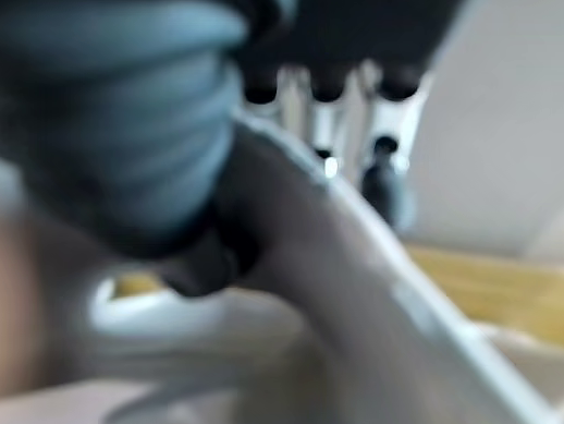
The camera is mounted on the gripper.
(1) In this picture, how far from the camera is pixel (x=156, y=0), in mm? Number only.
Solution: 40
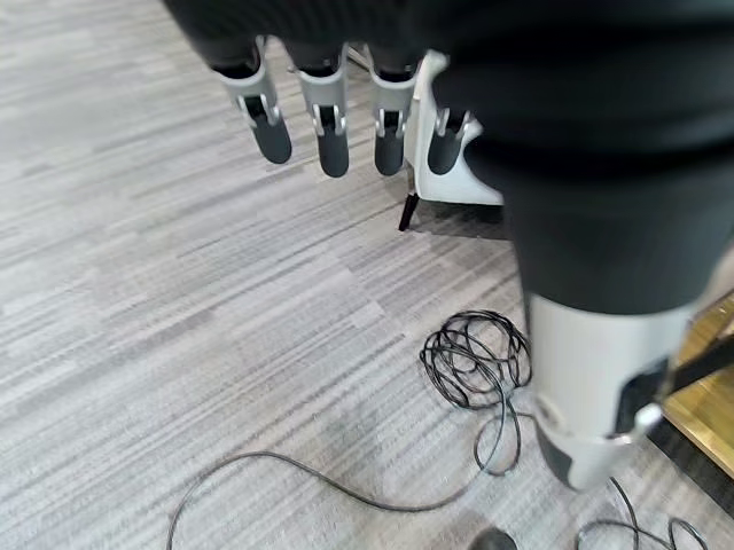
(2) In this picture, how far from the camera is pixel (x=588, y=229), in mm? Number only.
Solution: 69
